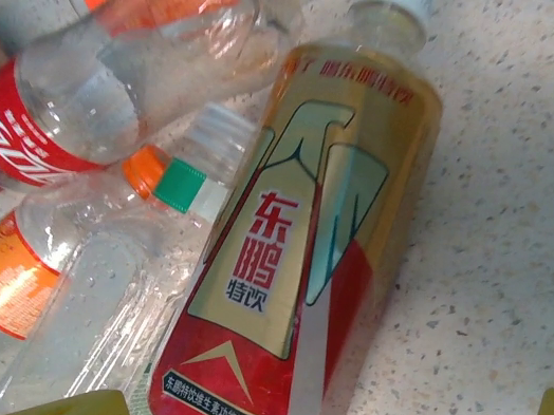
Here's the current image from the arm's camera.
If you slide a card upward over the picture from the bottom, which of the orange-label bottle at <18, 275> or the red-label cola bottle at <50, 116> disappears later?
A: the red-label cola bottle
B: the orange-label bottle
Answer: A: the red-label cola bottle
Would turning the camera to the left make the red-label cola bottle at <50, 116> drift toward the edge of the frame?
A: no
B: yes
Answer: A: no
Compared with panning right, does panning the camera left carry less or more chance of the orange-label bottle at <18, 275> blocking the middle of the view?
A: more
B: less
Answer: A: more
